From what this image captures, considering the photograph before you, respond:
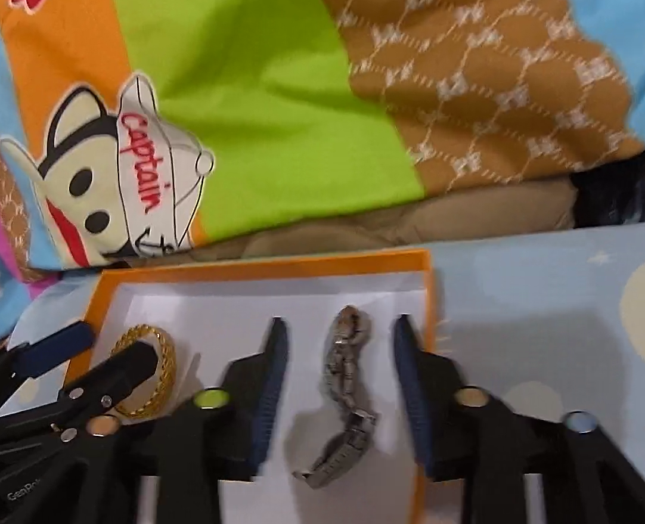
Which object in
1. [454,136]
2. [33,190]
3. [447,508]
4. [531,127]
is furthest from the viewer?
[33,190]

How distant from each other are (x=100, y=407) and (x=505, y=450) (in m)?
0.142

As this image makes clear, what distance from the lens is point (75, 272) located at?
338 mm

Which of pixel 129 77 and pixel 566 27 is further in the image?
pixel 129 77

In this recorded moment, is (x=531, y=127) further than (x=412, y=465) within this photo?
Yes

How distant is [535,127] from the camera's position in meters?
0.162

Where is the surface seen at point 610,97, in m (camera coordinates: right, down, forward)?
(0.139, -0.077, 0.124)

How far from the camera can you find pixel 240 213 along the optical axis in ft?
0.829

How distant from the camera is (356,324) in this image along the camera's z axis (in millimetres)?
160

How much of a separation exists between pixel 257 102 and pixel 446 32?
132mm

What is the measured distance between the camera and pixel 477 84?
0.161 metres

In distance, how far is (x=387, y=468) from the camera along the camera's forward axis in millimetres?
127

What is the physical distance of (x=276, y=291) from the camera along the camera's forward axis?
0.188 meters

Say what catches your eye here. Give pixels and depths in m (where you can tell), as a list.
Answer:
- orange box wall (414,523)
- bangle (153,374)
- silver wristwatch (344,404): 0.145 m

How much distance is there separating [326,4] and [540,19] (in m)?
0.125

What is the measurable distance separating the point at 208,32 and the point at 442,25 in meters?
0.146

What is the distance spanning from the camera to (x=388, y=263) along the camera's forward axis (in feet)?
0.519

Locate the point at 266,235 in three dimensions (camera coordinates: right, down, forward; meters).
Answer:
(-0.038, -0.018, 0.251)
